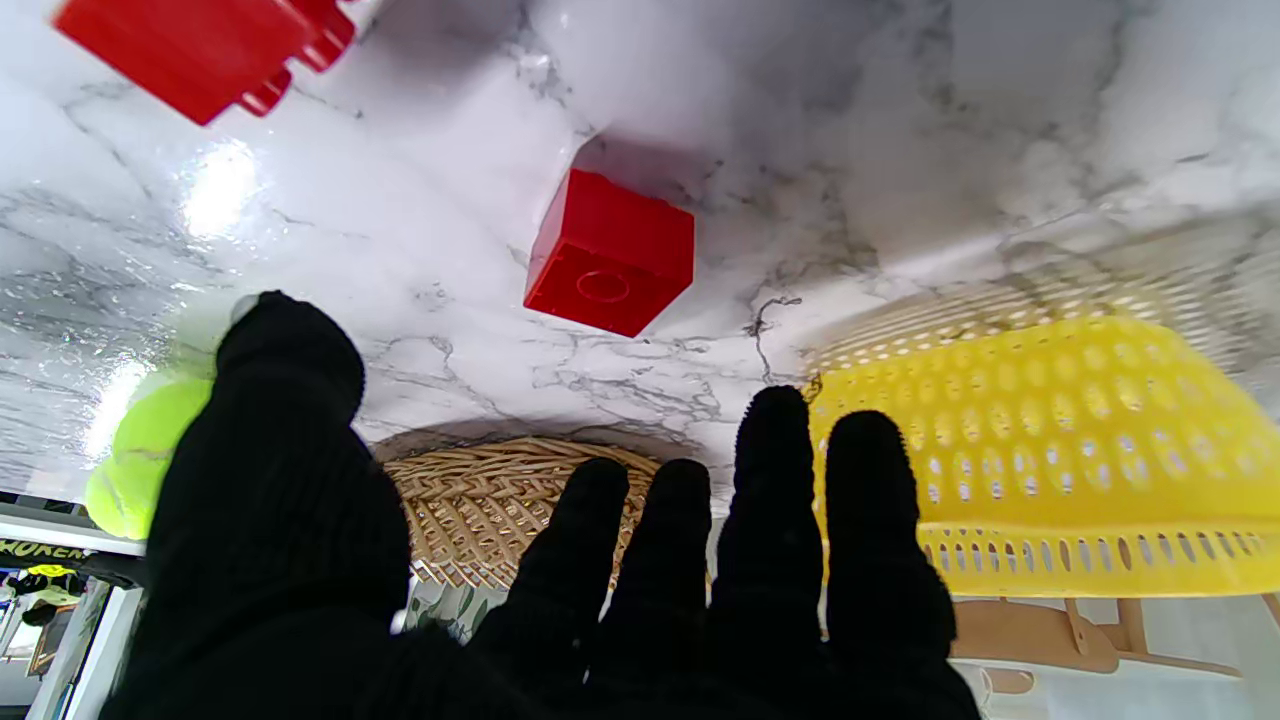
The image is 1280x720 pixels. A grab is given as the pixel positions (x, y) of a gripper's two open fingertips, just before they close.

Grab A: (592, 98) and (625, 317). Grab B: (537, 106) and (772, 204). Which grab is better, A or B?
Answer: A

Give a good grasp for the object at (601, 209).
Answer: [[500, 196], [699, 270]]

